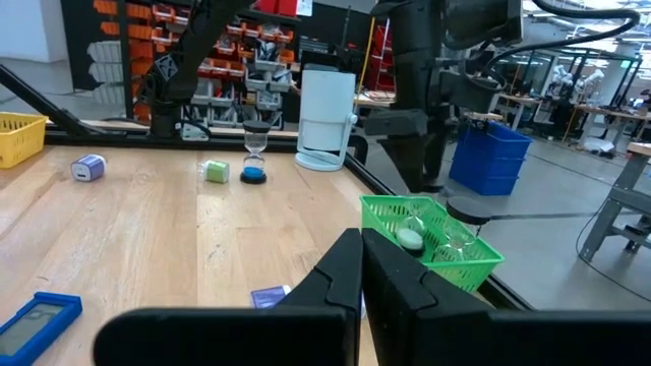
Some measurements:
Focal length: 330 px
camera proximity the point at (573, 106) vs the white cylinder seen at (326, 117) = the white cylinder seen at (326, 117)
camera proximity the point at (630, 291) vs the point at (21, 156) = the point at (21, 156)
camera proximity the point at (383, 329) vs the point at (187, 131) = the point at (383, 329)
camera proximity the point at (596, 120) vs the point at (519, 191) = the point at (519, 191)
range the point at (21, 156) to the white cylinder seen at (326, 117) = 0.5 metres
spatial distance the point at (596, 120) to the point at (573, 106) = 0.5 metres
